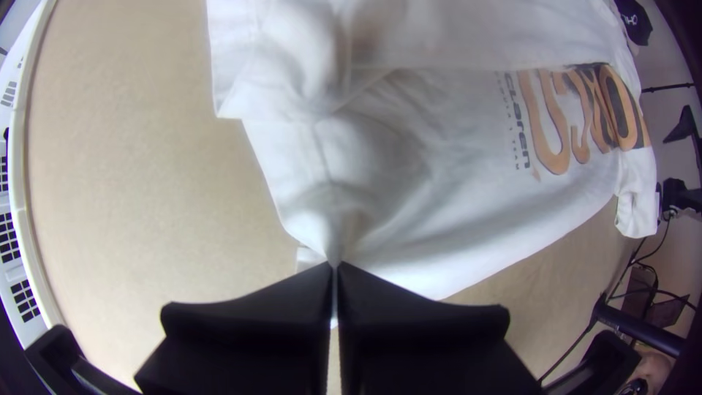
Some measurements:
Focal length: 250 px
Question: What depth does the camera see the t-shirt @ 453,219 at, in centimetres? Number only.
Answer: 13.7

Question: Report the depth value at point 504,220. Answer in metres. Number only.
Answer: 0.140

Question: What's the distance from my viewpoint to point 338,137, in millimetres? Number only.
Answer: 124

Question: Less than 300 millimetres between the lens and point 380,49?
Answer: yes

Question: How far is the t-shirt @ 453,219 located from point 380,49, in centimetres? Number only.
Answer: 10.9

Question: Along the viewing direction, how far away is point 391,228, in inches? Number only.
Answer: 5.2

